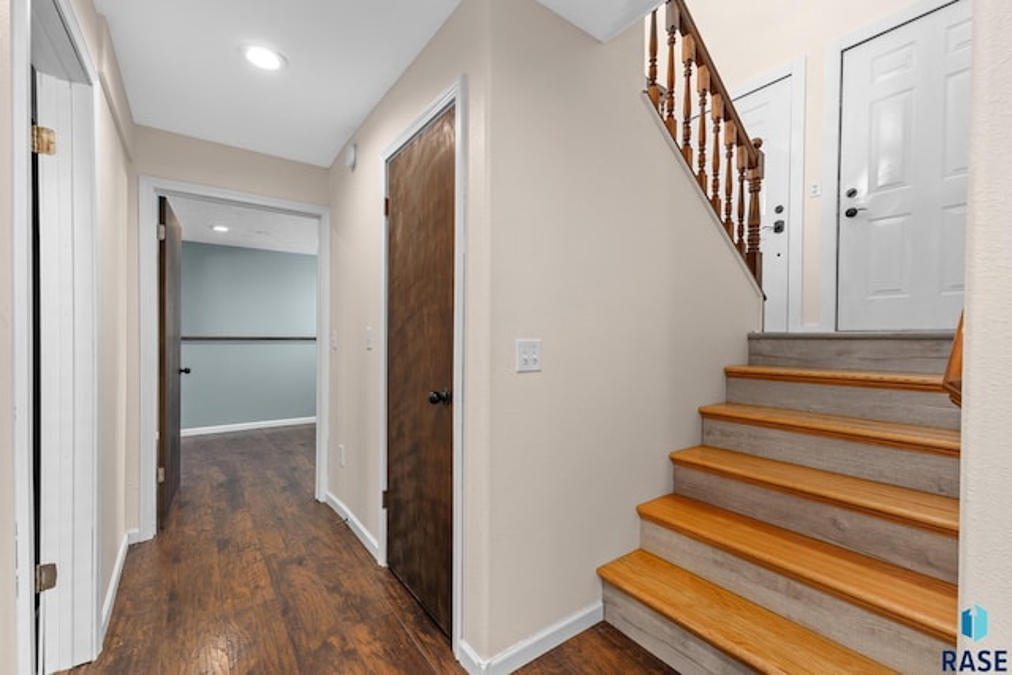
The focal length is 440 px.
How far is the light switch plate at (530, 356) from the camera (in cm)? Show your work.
Opposite edges: (528, 338), (528, 373)
True size: about 12.0 cm
Apparent size = 373 - 338 = 35 px
Depth = focal length * true size / apparent size = 440 * 12.0 / 35 = 150.9 cm
